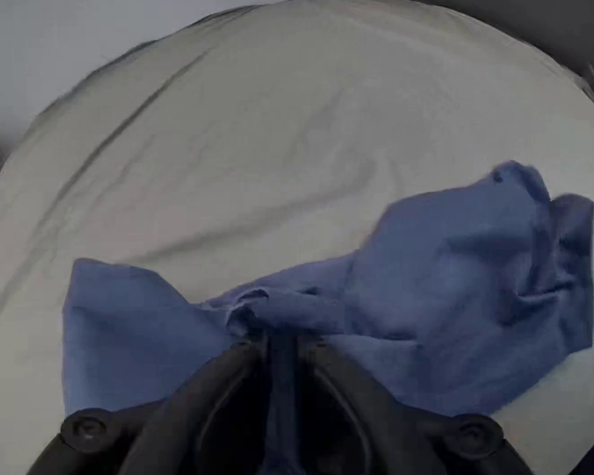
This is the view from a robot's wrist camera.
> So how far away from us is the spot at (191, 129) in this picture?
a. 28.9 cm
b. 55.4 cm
a
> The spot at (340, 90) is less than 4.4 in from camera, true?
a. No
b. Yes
a
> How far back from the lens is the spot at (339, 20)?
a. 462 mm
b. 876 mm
a
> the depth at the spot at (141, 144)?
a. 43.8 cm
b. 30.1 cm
b
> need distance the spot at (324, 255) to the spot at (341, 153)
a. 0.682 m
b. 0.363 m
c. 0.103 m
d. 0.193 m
c
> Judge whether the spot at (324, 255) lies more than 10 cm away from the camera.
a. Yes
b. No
a
